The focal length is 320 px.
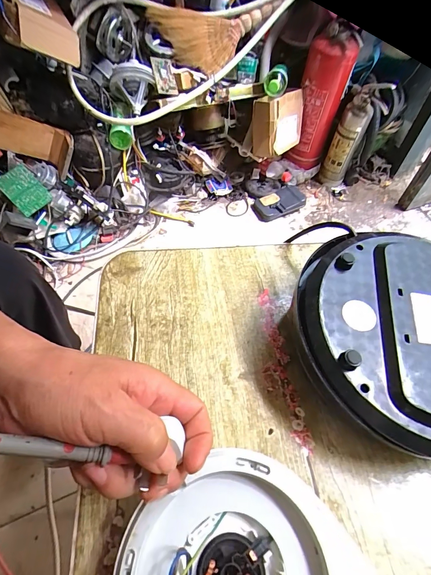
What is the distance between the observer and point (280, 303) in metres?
0.369

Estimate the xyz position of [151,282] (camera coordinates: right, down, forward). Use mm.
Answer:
(-75, -6, 374)

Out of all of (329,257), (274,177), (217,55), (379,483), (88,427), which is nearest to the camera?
(88,427)

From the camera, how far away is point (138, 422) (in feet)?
0.590

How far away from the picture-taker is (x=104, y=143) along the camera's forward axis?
96.9 centimetres

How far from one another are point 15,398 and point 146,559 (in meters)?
0.139

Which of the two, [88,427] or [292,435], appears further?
[292,435]

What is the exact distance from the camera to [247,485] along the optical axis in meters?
0.235

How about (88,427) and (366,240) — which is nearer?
(88,427)

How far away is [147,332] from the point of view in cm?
33.6

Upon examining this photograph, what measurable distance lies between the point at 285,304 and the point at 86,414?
25.0 centimetres

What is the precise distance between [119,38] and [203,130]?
1.124 feet

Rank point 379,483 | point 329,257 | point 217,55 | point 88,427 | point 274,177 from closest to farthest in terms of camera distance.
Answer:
1. point 88,427
2. point 379,483
3. point 329,257
4. point 217,55
5. point 274,177

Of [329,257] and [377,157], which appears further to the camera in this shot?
[377,157]

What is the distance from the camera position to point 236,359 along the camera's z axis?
325 mm

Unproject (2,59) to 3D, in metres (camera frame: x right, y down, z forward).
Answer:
(-0.564, -0.604, 0.846)

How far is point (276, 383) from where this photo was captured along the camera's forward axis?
31.3cm

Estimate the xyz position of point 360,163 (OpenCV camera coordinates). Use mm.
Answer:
(553, -474, 1217)

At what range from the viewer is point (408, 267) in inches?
12.09

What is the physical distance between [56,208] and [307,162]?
0.919 m

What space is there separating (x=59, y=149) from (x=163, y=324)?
86.6 centimetres

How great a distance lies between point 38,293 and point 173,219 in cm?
75.9

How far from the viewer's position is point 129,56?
0.942m
